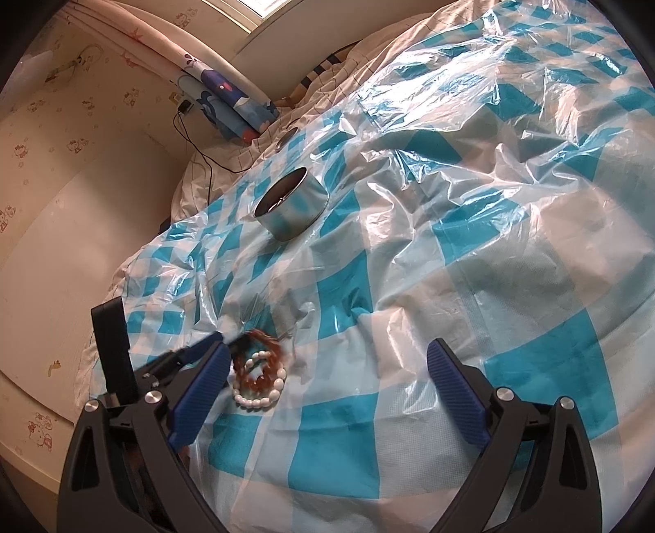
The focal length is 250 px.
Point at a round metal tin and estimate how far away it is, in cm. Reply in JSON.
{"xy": [293, 209], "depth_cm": 30.3}
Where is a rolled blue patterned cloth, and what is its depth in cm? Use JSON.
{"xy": [229, 103], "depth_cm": 74.8}
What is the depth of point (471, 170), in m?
0.168
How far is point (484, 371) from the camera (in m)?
0.086
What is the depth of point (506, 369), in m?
0.082
